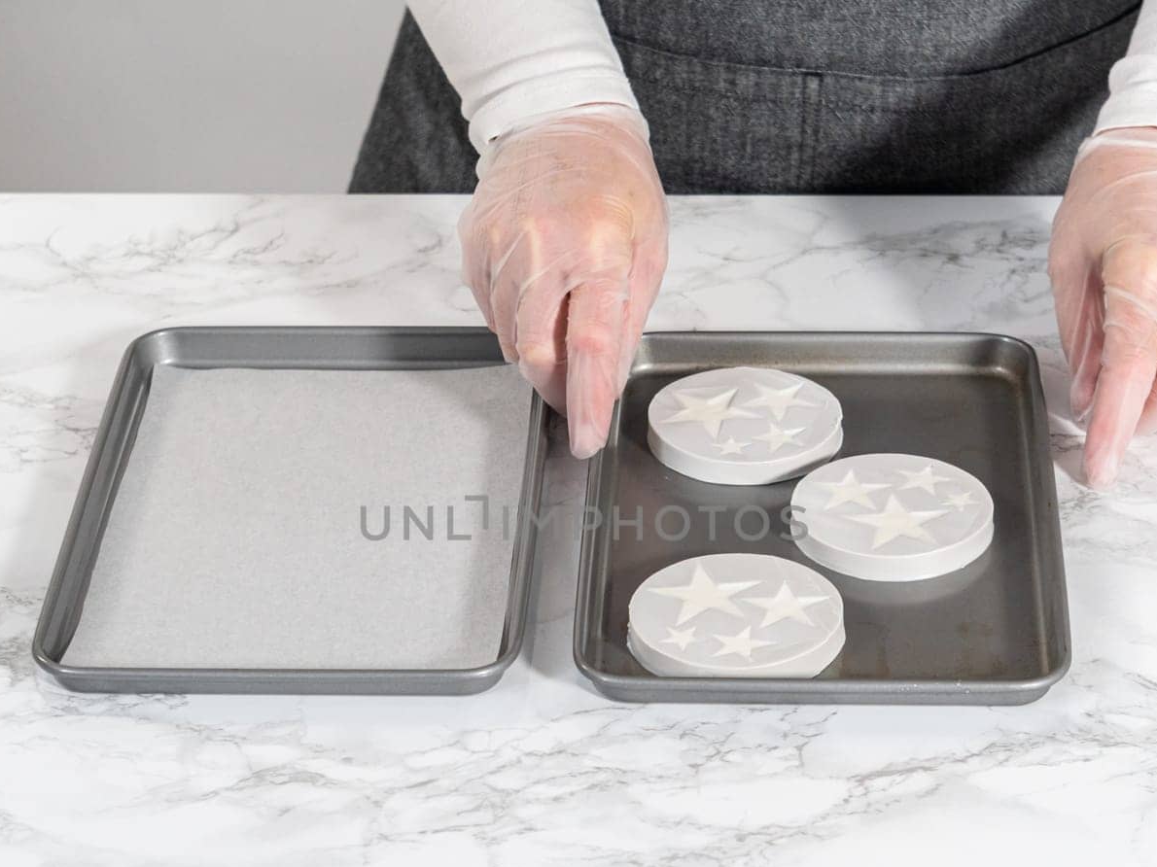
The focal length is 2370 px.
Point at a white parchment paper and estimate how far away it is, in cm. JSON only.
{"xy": [298, 529], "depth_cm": 111.9}
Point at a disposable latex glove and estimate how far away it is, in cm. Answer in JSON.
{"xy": [1147, 288], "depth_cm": 113.1}
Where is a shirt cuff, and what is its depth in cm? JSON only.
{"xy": [546, 103], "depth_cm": 124.0}
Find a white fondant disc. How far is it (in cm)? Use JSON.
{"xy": [736, 619], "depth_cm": 104.1}
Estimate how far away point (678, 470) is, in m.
1.140
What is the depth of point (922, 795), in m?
1.001
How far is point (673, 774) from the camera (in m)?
1.016
